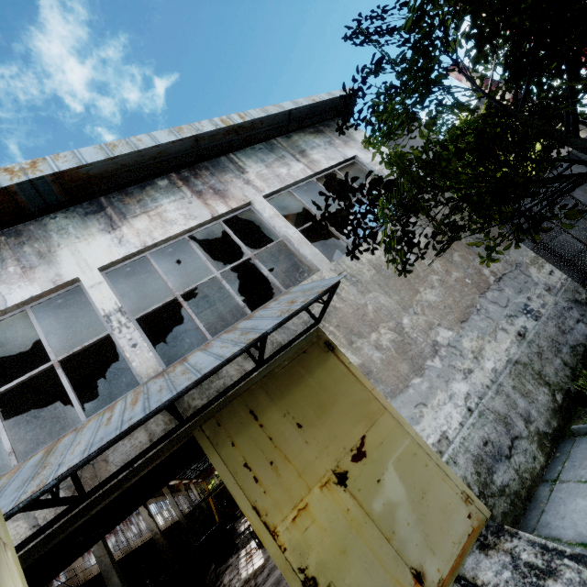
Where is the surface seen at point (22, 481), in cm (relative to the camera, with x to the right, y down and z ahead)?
(-294, 203, 318)

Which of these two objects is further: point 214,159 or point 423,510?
point 214,159

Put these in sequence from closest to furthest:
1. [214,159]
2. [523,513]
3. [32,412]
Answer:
[523,513] → [214,159] → [32,412]

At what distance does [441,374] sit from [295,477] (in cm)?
334

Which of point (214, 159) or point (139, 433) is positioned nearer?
point (139, 433)

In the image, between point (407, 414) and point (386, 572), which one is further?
point (407, 414)

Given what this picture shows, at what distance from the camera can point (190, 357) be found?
4.78 meters

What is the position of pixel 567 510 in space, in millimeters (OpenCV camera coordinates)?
(3873, 3069, 4152)

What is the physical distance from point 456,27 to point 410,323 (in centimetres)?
502

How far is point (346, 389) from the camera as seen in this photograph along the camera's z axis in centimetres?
525

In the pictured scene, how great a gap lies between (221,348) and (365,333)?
9.89 ft

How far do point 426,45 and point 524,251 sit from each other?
6168 mm

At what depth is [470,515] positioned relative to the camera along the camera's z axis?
4.50 m

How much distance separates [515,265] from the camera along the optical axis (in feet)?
25.1

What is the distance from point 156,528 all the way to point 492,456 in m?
24.6

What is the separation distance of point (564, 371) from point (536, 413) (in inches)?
54.2

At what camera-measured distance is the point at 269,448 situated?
180 inches

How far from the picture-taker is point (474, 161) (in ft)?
25.1

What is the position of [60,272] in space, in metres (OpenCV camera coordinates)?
(-4.47, -0.40, 5.65)

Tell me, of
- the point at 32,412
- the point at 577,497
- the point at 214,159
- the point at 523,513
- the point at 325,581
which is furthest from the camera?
the point at 32,412

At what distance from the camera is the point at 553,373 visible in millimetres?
6090

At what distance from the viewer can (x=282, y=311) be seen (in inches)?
174

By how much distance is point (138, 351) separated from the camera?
5.08 metres
